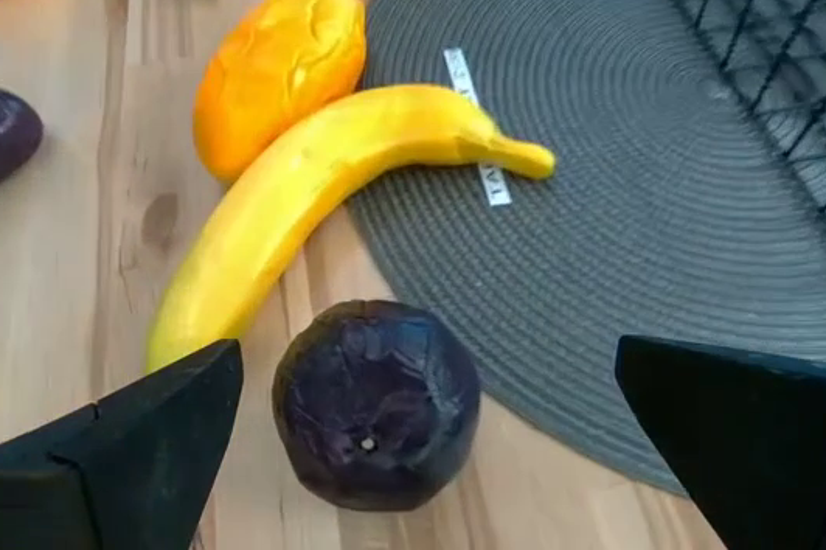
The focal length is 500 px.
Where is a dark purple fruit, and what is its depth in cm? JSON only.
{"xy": [376, 403], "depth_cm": 14.0}
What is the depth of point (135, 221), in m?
0.237
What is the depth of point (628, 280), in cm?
21.1
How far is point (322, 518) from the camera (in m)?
0.182
